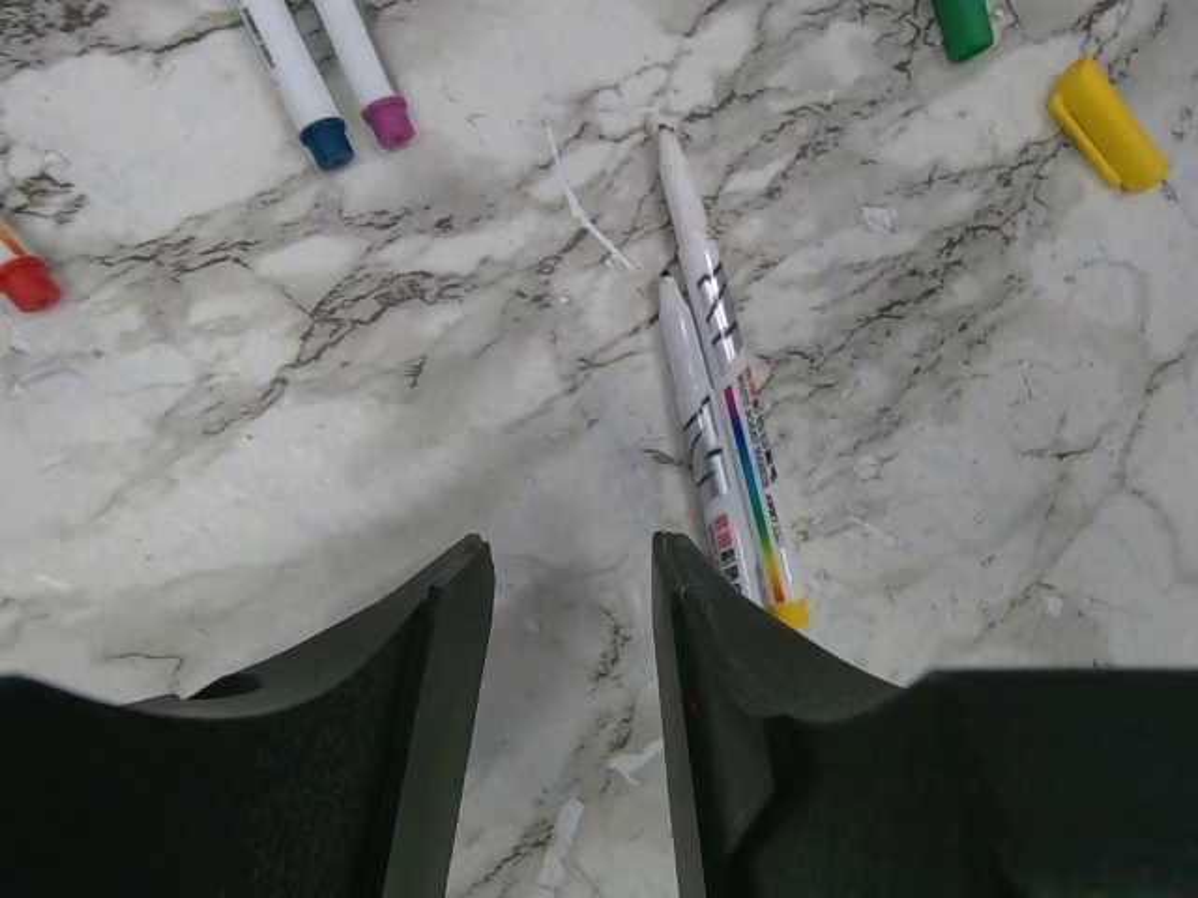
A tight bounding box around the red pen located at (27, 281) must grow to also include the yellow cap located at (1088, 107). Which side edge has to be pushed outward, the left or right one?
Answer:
Right.
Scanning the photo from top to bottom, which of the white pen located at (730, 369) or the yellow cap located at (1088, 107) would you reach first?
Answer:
The yellow cap.
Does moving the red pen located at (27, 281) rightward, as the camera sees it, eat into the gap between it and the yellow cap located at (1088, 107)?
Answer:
Yes.
